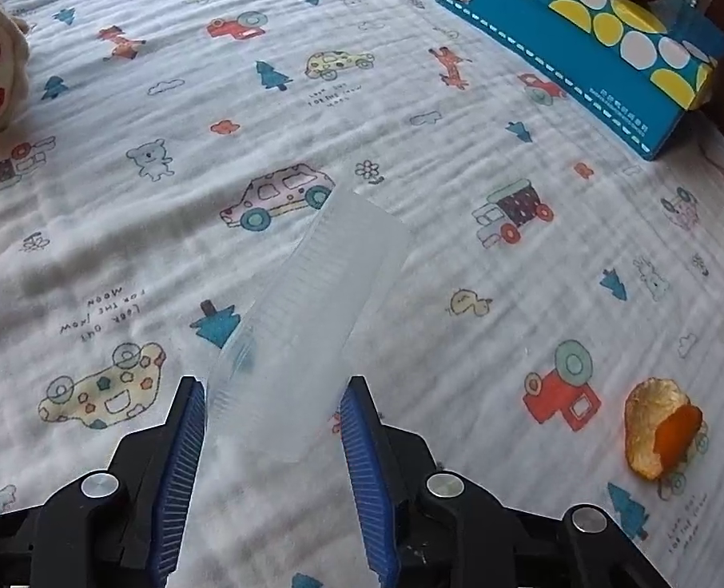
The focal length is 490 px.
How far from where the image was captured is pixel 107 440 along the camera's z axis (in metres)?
0.14

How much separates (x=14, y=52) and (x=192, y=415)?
0.703 feet

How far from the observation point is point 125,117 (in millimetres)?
222

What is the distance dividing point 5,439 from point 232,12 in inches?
11.79

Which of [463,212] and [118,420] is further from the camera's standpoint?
[463,212]

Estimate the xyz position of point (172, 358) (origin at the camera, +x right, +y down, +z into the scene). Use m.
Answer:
(-0.067, 0.024, 0.166)

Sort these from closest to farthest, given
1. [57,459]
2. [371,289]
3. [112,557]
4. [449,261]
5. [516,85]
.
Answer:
[112,557] → [57,459] → [371,289] → [449,261] → [516,85]

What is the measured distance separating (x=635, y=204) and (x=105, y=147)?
30.3 cm

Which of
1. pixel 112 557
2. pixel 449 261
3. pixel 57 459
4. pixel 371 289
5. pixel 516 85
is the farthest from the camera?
pixel 516 85

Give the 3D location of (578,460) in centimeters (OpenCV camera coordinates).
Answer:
(9.0, 6.7, 17.9)

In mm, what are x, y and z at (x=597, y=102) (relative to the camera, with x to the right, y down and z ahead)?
(174, -131, 307)

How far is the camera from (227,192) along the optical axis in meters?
0.21

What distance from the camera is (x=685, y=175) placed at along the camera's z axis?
11.94 inches

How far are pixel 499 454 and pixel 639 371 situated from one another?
0.09 metres

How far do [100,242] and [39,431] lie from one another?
8.2 cm

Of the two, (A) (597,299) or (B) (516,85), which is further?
(B) (516,85)

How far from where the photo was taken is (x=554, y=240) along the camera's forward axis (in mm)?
237

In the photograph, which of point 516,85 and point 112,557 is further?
point 516,85

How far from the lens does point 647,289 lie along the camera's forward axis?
236 mm

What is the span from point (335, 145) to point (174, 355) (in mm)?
132

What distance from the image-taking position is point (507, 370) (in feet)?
0.64

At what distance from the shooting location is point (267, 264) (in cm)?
19.5

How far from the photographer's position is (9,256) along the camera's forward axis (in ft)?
0.54
